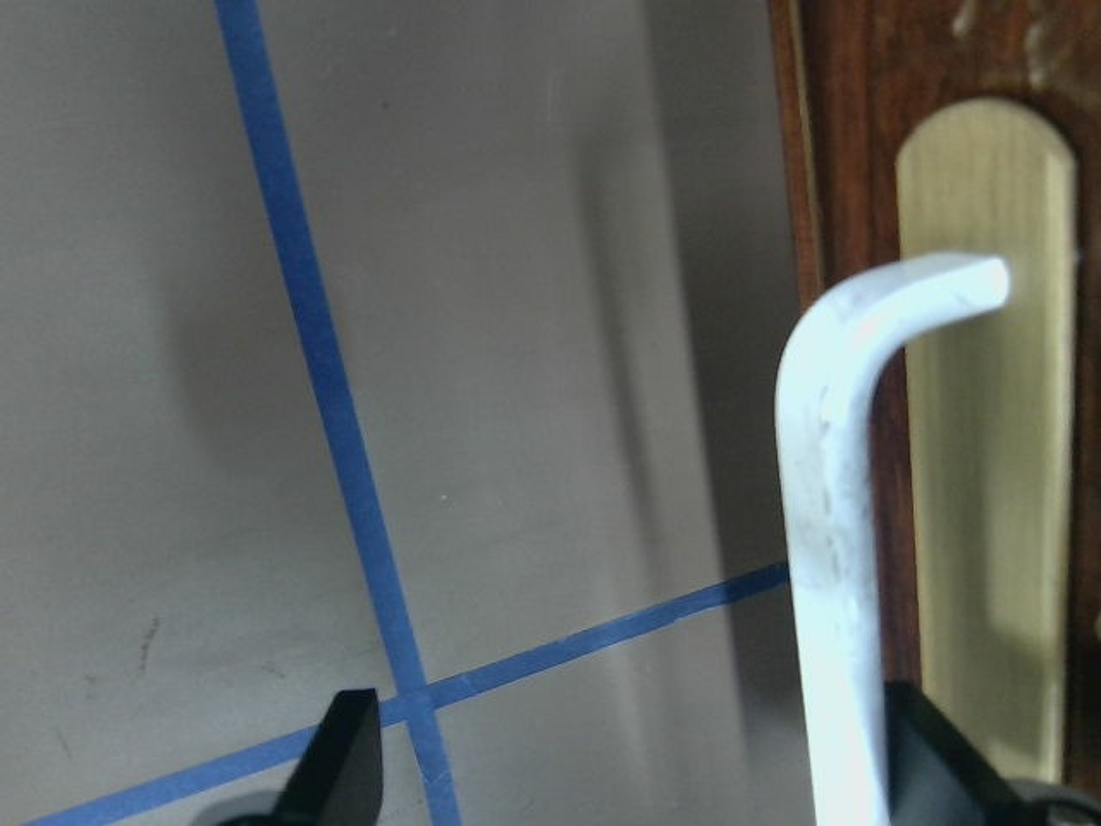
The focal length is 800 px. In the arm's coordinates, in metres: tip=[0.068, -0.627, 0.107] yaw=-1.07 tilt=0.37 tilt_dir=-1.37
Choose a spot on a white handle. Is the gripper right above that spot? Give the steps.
White handle: at (847, 336)
Spot straight below the gripper: (476, 522)
Offset right in the picture ≈ 0.023 m
Offset up in the picture ≈ 0.075 m
Picture right, in the arm's axes = (cos(yaw), sin(yaw)) = (cos(-1.07), sin(-1.07)) = (0.480, -0.877)
Picture up, in the arm's axes = (-sin(yaw), cos(yaw)) = (0.877, 0.480)
Move = offset right × picture right + offset up × picture up = 0.023 × (0.480, -0.877) + 0.075 × (0.877, 0.480) = (0.077, 0.016) m
Goal = tip + move = (0.068, -0.627) + (0.077, 0.016) = (0.145, -0.611) m
Length of the move = √(0.077² + 0.016²) = 0.079 m
Lined up (within 0.02 m)? 0.079 ≥ 0.02, so no
